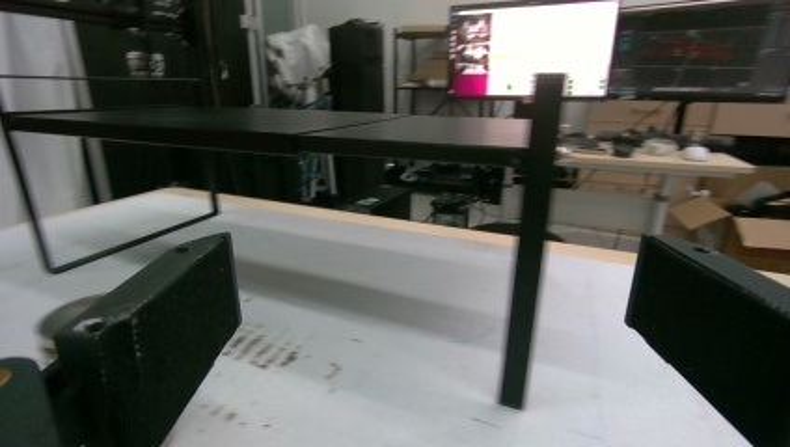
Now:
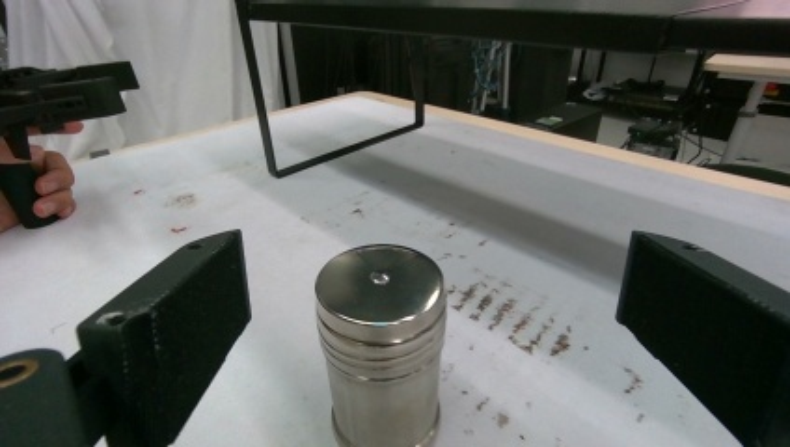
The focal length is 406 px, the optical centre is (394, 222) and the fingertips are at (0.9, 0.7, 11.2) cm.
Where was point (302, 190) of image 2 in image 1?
[80, 282]
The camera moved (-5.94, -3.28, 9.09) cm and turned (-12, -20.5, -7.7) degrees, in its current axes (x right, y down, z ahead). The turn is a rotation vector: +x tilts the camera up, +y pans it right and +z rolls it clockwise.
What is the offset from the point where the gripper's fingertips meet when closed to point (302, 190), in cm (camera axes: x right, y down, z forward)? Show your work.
Match in image 1: (80, 282)
Lens distortion: small, but the point shifts too little to triangulate reliably
Estimated depth ≈ 36.1 cm
Right of the camera = (x - centre x) × depth / focal length = (302 - 394) × 36.1 / 406 = -8.2 cm
Down from the camera = (y - centre y) × depth / focal length = (190 - 222) × 36.1 / 406 = -2.8 cm
From the fingertips = (right, down, depth) - fingertips = (-8.2, -2.8, 36.1) - (0.9, 0.7, 11.2) = (-9.1, -3.5, 24.9) cm
Between the fingers? no
